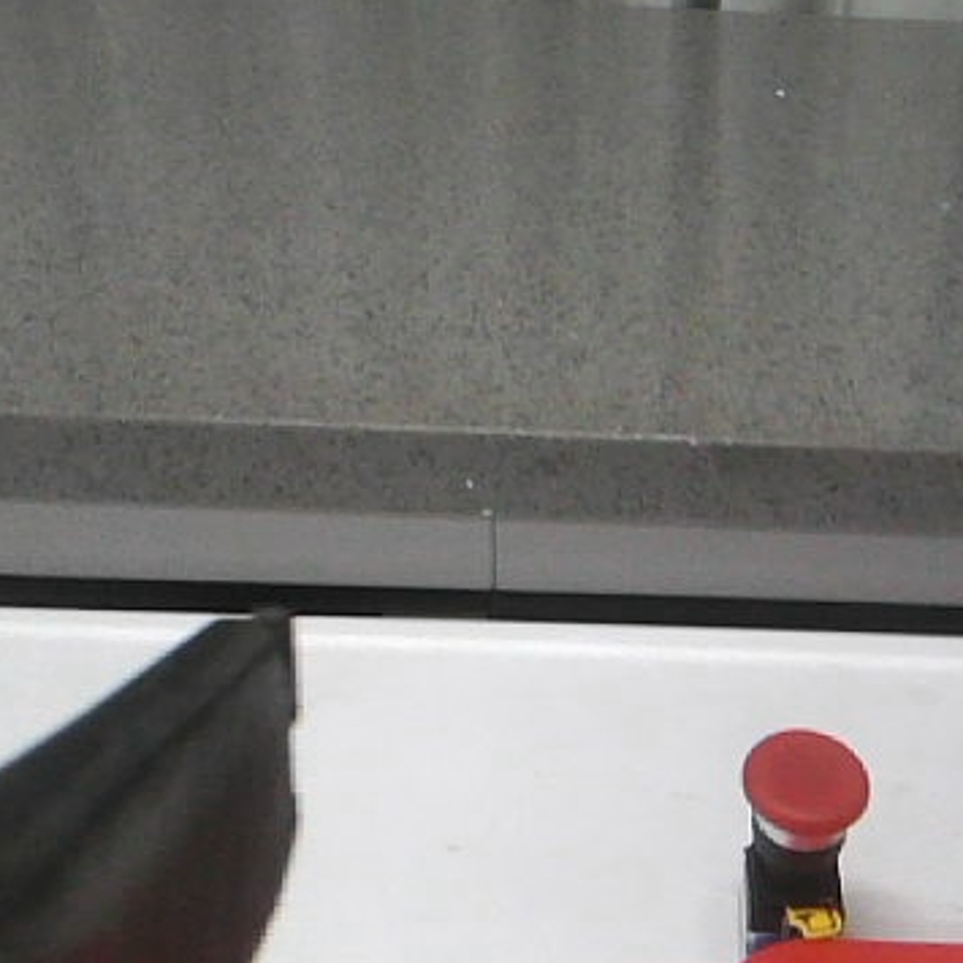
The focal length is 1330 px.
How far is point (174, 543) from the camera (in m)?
0.55
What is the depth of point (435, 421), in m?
0.52
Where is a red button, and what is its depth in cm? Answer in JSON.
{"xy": [807, 782], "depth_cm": 39.8}
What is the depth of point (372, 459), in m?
0.52
